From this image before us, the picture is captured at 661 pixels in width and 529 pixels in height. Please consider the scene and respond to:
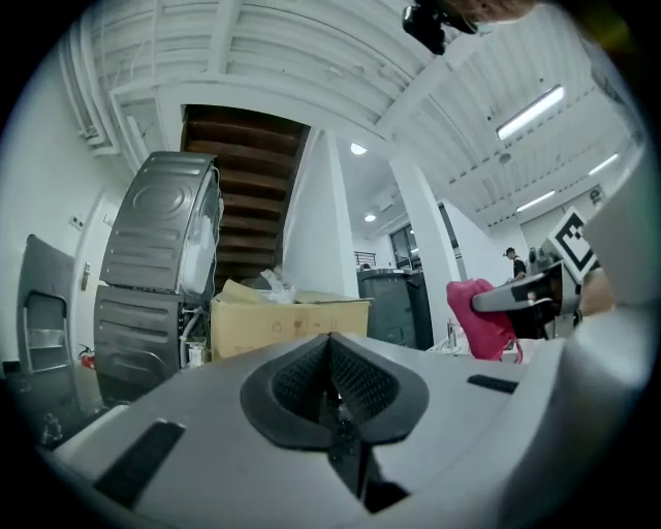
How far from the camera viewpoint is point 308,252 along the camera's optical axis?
1.410m

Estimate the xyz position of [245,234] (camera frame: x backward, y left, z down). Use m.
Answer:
(-1.952, 1.120, -0.339)

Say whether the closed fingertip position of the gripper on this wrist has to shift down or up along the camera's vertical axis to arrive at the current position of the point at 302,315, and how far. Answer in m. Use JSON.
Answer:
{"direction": "down", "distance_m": 0.118}

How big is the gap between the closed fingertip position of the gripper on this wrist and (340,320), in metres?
0.427

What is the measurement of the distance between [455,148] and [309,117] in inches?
84.01

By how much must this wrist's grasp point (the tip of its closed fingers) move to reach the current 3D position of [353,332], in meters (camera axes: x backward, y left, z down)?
(-0.417, -0.085, 0.211)

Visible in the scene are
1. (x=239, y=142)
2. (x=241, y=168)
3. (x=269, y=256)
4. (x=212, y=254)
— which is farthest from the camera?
(x=269, y=256)

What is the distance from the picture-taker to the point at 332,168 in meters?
1.104

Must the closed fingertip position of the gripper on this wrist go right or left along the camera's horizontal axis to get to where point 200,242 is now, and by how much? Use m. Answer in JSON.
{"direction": "left", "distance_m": 0.716}

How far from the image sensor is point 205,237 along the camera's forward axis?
761mm

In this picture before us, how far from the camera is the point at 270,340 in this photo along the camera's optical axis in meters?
0.402

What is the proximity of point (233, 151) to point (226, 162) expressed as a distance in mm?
157

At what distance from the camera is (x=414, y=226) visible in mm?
1363

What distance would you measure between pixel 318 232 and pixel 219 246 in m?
1.480

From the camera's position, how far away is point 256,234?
79.31 inches

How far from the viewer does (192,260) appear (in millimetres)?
613

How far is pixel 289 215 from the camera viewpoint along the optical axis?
2.090 metres

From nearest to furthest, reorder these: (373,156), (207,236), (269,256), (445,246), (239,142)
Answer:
(207,236), (445,246), (239,142), (373,156), (269,256)

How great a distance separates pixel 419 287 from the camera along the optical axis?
1391 millimetres

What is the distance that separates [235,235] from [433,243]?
2257 millimetres

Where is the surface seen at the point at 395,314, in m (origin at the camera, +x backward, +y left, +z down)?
(-1.050, -0.489, 0.407)

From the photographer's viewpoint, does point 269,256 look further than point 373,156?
Yes

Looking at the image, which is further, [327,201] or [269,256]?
[269,256]

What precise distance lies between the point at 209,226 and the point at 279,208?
111.9 centimetres

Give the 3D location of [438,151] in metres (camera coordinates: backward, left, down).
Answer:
(-1.712, -1.605, -1.569)

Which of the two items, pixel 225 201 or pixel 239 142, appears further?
pixel 225 201

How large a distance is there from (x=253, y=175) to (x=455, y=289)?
196.0 centimetres
